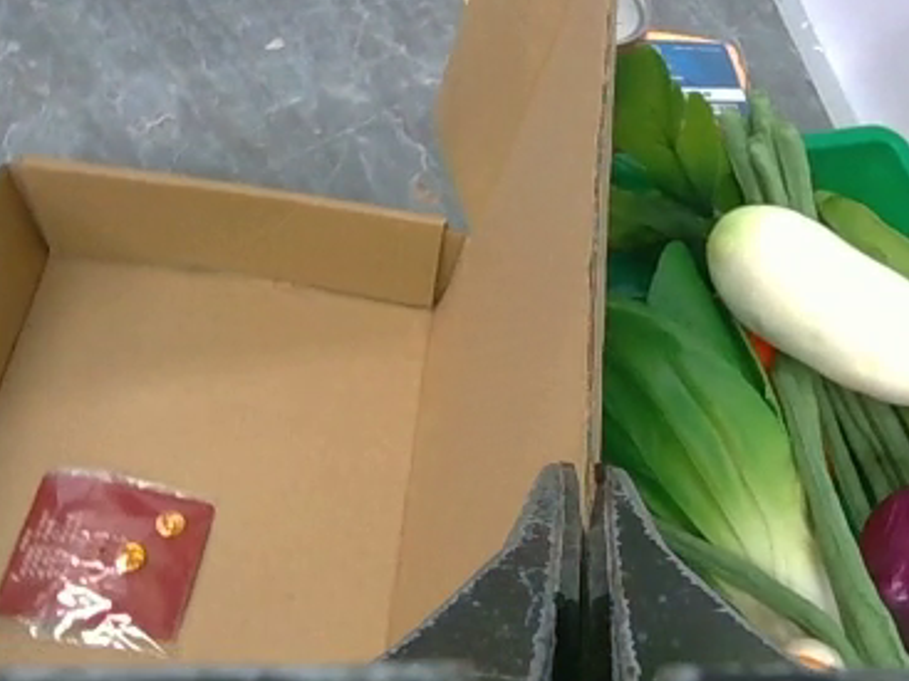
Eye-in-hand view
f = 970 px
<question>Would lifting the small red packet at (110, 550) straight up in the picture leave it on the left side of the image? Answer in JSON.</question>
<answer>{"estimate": "yes"}</answer>
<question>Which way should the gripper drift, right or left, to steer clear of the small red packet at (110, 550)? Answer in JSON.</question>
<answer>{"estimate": "right"}</answer>
